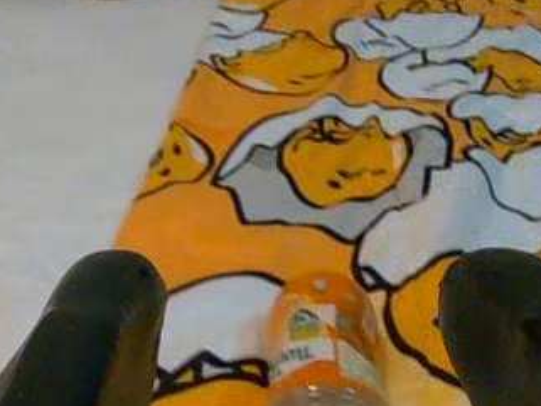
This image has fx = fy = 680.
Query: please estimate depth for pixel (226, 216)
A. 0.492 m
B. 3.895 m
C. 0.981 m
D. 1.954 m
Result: A. 0.492 m
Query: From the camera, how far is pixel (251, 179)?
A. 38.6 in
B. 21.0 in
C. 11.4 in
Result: B. 21.0 in
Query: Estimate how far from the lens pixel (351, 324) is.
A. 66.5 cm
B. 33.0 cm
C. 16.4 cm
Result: B. 33.0 cm
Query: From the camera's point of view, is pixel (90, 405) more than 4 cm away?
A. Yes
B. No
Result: A. Yes
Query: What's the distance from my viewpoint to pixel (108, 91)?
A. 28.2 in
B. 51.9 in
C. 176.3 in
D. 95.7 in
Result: A. 28.2 in
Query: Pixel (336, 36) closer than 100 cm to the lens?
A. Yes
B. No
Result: A. Yes
